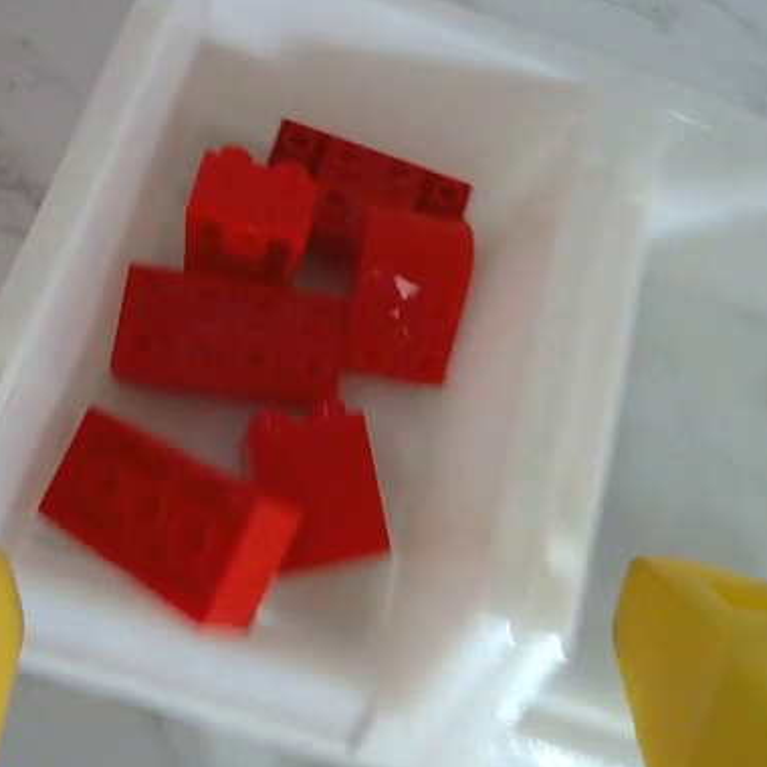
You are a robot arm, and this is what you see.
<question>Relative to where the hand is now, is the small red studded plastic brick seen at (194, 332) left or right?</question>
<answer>Left.</answer>
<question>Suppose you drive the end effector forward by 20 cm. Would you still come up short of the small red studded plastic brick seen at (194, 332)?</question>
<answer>No.</answer>
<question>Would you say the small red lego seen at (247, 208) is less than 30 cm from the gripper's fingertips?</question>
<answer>Yes.</answer>
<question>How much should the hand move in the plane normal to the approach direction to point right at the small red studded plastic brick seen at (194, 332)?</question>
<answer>Left 3.5 cm, down 3.2 cm.</answer>
